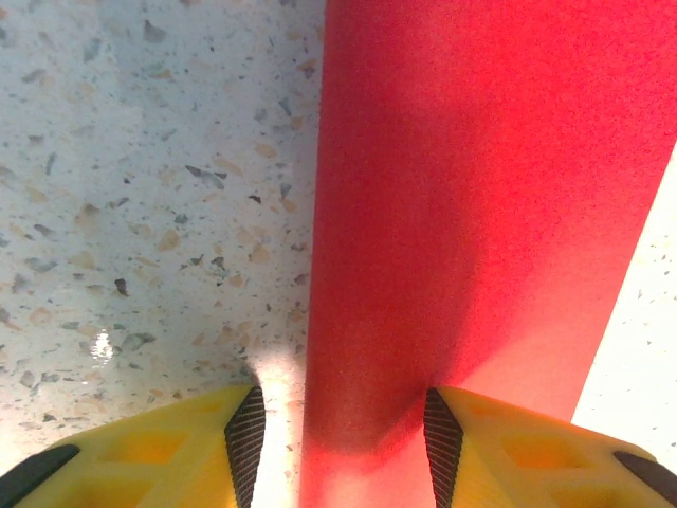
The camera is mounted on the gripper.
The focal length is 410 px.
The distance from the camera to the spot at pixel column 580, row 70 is 79 mm.
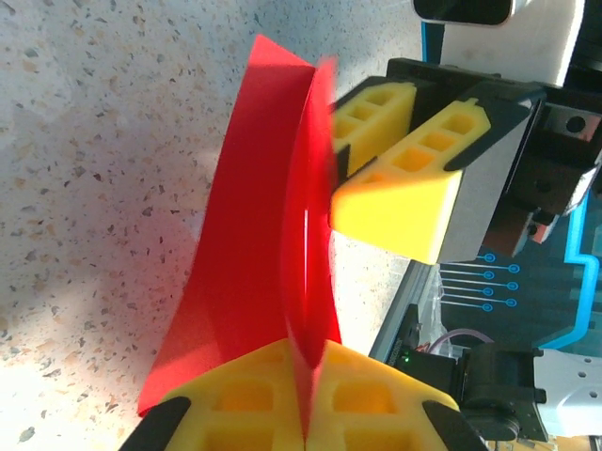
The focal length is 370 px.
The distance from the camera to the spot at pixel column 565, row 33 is 133 mm.
